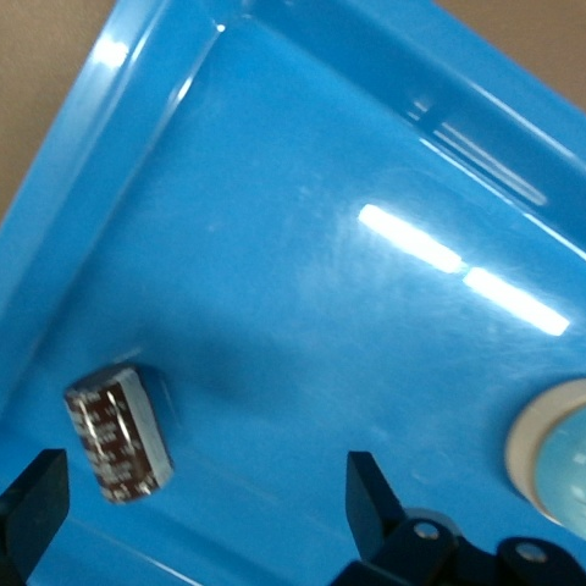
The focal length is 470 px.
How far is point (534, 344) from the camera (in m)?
0.193
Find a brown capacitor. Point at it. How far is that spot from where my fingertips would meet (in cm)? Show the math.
Where the fingertips would meet: pixel (207, 476), depth ≈ 16.4 cm
Brown capacitor: pixel (117, 434), depth ≈ 17.1 cm
Ahead = object depth − fingertip depth = 17.1 − 16.4 = 0.7 cm
Right of the fingertips ≈ -3.3 cm
Down from the fingertips ≈ -1.3 cm
Straight-line distance = √(ahead² + right² + down²) = √(0.7² + (-3.3)² + (-1.3)²) = 3.6 cm
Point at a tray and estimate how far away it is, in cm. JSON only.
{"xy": [64, 182], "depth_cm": 15.1}
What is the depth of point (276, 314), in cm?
19.0
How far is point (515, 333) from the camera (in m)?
0.192
